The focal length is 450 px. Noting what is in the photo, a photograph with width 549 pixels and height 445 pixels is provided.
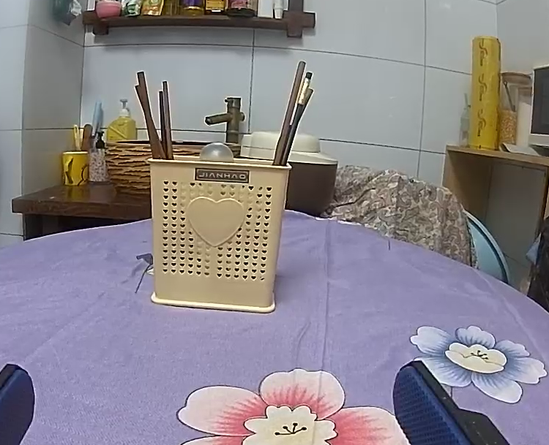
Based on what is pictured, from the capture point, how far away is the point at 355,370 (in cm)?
36.5

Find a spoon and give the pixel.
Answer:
[217,149]

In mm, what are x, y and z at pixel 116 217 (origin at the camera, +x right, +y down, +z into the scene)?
(-382, -14, 1043)

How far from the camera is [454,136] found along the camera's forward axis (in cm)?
149.8

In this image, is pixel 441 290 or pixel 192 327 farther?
pixel 441 290

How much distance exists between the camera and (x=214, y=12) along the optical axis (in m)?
1.319

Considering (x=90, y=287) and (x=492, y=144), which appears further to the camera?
(x=492, y=144)

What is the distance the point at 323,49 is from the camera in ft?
4.698

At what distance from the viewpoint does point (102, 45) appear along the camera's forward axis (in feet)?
4.601

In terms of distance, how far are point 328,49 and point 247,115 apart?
36.0 cm

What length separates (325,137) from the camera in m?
1.489

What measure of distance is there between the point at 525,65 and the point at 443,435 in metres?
1.508

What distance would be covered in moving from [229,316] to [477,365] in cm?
25.2

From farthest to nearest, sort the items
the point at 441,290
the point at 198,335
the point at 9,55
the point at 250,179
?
the point at 9,55
the point at 441,290
the point at 250,179
the point at 198,335

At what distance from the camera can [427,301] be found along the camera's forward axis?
53.0 cm

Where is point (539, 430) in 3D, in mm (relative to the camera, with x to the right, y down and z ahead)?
(209, 154, 274)

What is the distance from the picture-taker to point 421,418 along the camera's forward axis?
9.7 cm

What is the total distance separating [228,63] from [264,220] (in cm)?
112.5
